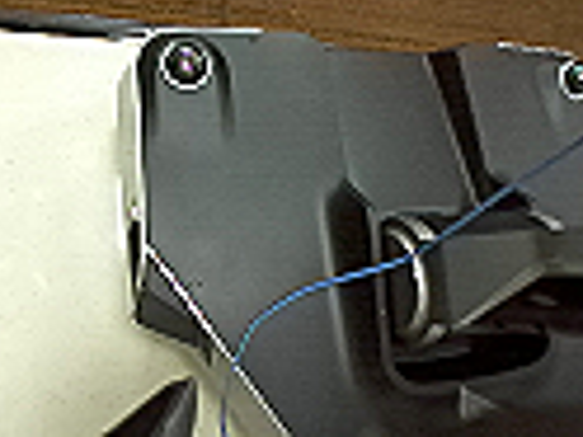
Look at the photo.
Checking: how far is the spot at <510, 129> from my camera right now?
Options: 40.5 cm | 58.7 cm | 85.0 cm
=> 58.7 cm
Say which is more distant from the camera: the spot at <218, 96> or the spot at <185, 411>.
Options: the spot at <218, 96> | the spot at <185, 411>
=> the spot at <218, 96>
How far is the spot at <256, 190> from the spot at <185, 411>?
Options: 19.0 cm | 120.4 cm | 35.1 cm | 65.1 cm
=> 35.1 cm
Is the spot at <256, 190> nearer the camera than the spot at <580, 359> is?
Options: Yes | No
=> Yes
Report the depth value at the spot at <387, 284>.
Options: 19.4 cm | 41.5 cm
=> 41.5 cm
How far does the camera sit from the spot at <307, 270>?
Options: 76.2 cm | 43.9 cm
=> 43.9 cm
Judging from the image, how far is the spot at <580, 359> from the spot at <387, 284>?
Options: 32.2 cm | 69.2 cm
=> 32.2 cm
